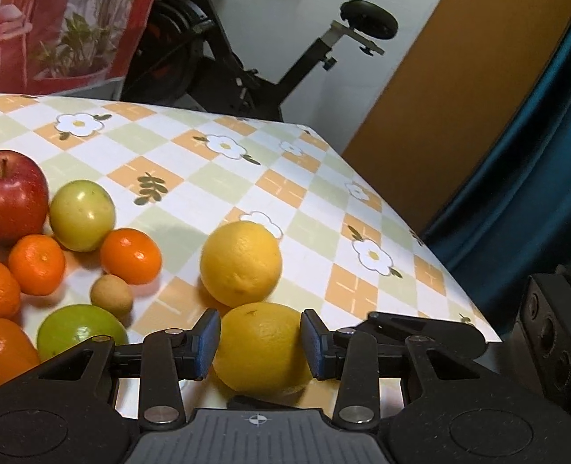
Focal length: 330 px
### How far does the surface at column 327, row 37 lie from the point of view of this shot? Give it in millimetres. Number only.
1031

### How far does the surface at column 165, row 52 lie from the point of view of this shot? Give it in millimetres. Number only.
1158

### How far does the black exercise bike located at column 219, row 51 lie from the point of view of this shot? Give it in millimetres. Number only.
1142

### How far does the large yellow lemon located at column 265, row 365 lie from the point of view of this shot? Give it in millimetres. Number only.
151

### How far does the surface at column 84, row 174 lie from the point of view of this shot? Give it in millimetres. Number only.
265

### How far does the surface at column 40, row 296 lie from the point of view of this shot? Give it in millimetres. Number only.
167

